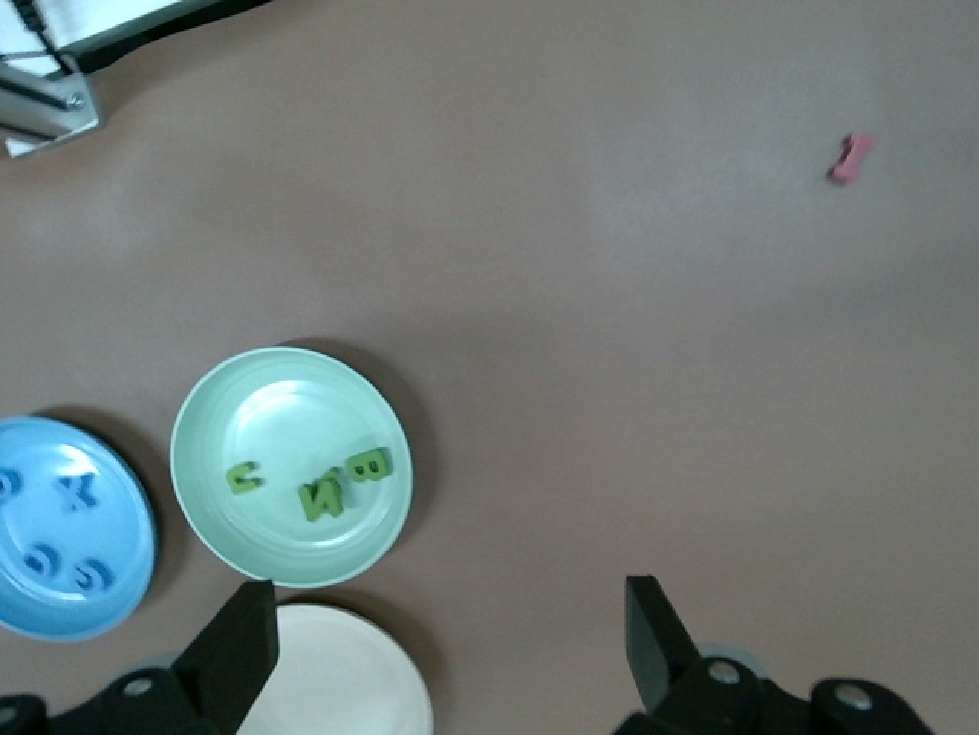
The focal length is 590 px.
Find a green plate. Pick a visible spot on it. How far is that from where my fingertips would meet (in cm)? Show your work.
Where the fingertips would meet: pixel (454, 585), depth ≈ 16.4 cm
Green plate: pixel (291, 412), depth ≈ 48.1 cm
Forward = object depth − fingertip depth = 48.1 − 16.4 = 31.7 cm
Right of the fingertips ≈ -15.3 cm
Down from the fingertips ≈ -2.5 cm
Total distance = √(forward² + right² + down²) = √(31.7² + (-15.3)² + (-2.5)²) = 35.3 cm
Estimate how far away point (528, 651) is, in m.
0.50
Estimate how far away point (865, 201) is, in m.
0.42
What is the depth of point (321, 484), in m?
0.47
